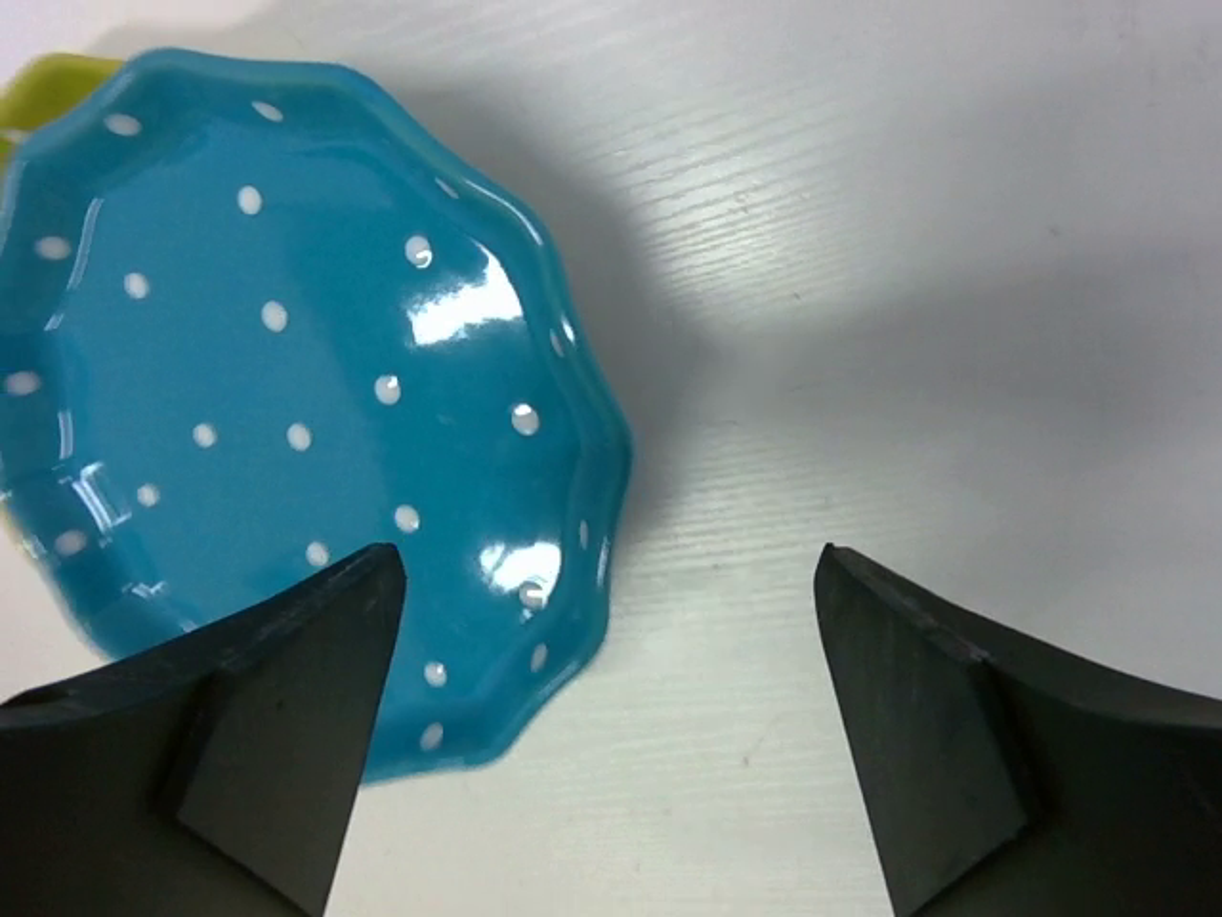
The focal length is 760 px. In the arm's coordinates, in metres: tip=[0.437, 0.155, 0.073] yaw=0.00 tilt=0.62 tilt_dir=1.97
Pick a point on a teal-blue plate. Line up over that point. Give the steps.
Teal-blue plate: at (285, 383)
Spot straight below the gripper: (671, 464)
Offset right in the picture ≈ -0.100 m
Offset up in the picture ≈ 0.024 m
Picture right, in the arm's axes = (cos(yaw), sin(yaw)) = (cos(0.00), sin(0.00)) = (1.000, 0.000)
Picture up, in the arm's axes = (-sin(yaw), cos(yaw)) = (0.000, 1.000)
Move = offset right × picture right + offset up × picture up = -0.100 × (1.000, 0.000) + 0.024 × (0.000, 1.000) = (-0.100, 0.024) m
Target = tip + move = (0.437, 0.155) + (-0.100, 0.024) = (0.337, 0.179) m
Distance to move = √((-0.100)² + 0.024²) = 0.103 m
Already lined up (within 0.02 m)? 0.103 ≥ 0.02, so no
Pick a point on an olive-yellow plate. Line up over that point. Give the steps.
Olive-yellow plate: at (48, 86)
Spot straight below the gripper: (671, 464)
Offset right in the picture ≈ -0.164 m
Offset up in the picture ≈ 0.102 m
Picture right, in the arm's axes = (cos(yaw), sin(yaw)) = (cos(0.00), sin(0.00)) = (1.000, 0.000)
Picture up, in the arm's axes = (-sin(yaw), cos(yaw)) = (0.000, 1.000)
Move = offset right × picture right + offset up × picture up = -0.164 × (1.000, 0.000) + 0.102 × (0.000, 1.000) = (-0.164, 0.102) m
Target = tip + move = (0.437, 0.155) + (-0.164, 0.102) = (0.273, 0.257) m
Distance to move = √((-0.164)² + 0.102²) = 0.193 m
Already lined up (within 0.02 m)? 0.193 ≥ 0.02, so no
